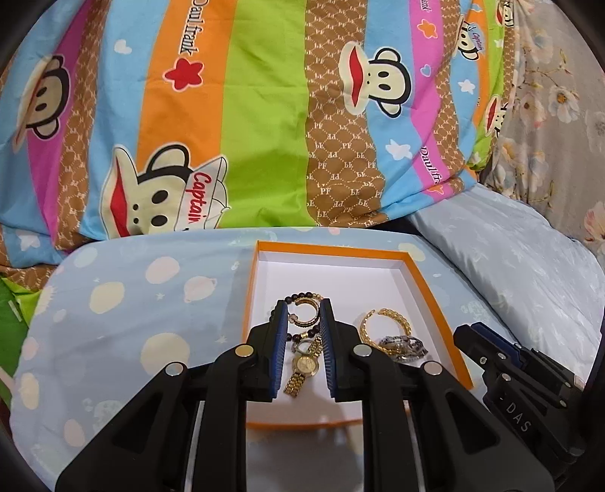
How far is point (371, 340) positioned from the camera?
0.705 ft

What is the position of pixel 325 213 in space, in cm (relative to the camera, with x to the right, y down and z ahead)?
(3.8, -5.4, 38.2)

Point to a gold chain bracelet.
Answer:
(386, 325)

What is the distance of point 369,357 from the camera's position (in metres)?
0.071

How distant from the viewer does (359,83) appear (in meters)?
0.386

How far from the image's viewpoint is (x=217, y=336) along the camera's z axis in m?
0.197

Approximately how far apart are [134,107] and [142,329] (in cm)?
30.5

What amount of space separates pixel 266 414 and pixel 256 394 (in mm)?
123

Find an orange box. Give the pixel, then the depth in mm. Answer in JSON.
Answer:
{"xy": [429, 299], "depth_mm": 242}

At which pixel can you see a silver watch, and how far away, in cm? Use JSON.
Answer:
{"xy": [405, 346], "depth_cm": 19.9}

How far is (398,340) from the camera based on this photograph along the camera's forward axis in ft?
0.675

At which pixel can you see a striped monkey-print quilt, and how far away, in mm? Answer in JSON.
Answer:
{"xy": [245, 113], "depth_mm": 322}

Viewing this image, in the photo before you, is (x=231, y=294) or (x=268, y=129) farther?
(x=268, y=129)

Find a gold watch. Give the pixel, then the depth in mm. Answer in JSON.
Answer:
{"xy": [304, 365], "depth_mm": 183}

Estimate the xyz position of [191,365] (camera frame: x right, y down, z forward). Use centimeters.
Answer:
(-9.7, 10.4, 16.8)

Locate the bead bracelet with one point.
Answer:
[303, 299]

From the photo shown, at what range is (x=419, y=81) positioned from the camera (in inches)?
16.33

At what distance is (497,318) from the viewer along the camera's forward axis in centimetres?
25.1

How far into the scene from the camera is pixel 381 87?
15.93 inches

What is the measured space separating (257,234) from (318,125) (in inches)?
9.03

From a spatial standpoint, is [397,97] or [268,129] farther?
[397,97]

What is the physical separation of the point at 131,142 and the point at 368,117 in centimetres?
43.5

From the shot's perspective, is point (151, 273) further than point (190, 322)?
Yes
